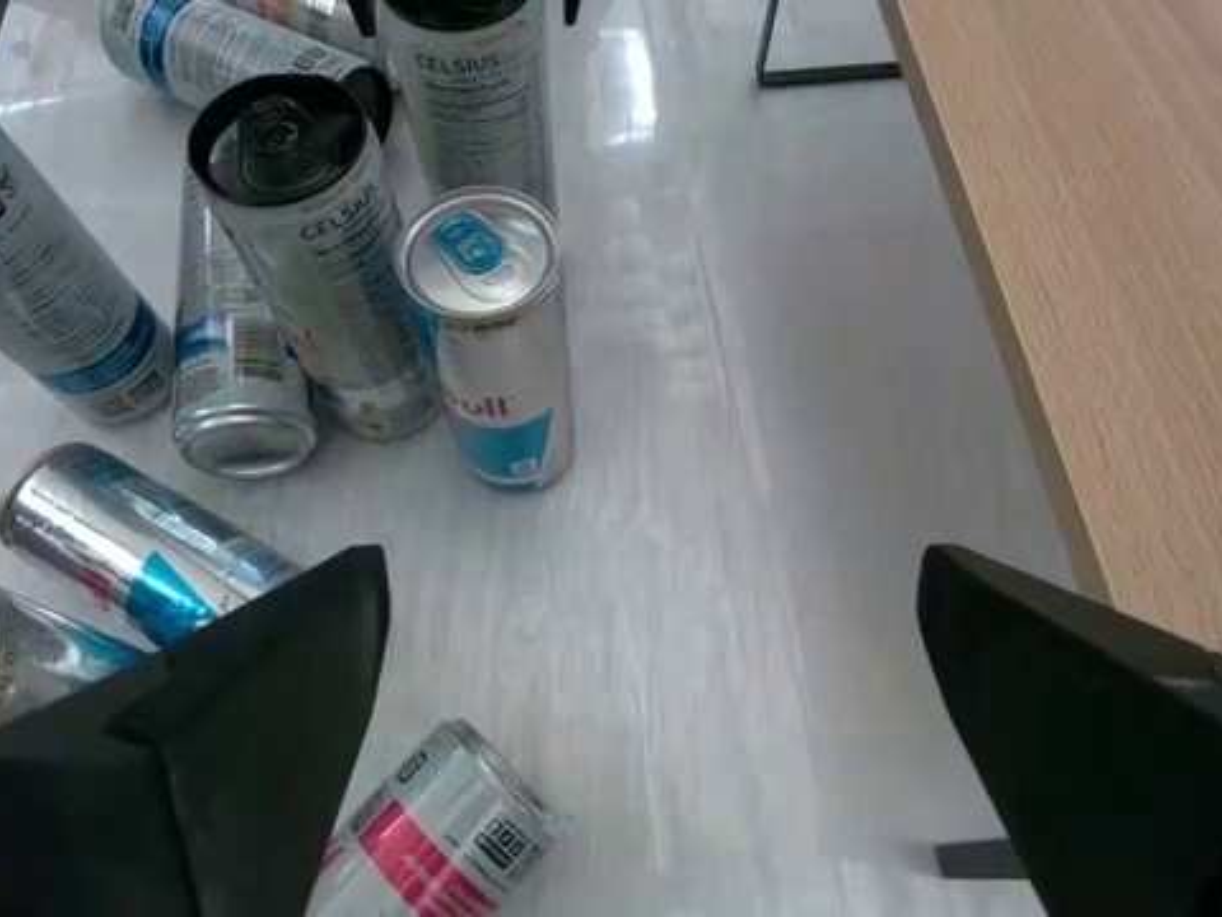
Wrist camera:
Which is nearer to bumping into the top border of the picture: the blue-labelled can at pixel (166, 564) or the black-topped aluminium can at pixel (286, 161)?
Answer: the black-topped aluminium can
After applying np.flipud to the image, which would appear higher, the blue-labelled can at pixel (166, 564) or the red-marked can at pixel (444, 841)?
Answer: the red-marked can
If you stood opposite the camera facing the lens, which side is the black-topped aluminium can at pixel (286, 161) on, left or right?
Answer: right
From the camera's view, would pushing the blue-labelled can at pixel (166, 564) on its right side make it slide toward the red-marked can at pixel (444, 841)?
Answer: no
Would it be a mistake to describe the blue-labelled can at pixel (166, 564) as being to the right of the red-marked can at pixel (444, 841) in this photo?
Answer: yes
